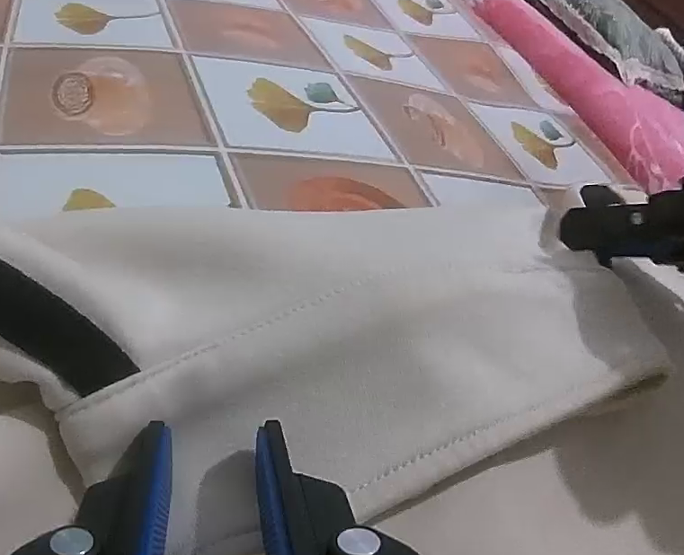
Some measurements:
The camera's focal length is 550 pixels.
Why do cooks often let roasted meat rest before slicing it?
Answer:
Resting helps the meat keep more of its juices when it is cut.
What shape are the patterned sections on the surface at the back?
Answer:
Four-sided, like square tiles
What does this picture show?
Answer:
A robot's gripper is over a folded cream cloth item with a black stripe, with a checkered leaf-patterned surface and a pink item behind it.
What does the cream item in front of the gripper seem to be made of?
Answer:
It seems to be made of soft, stitched fabric.
What's the z-distance of the rolled pink blanket at <570, 93> from the camera?
Answer:
Around 475 millimetres.
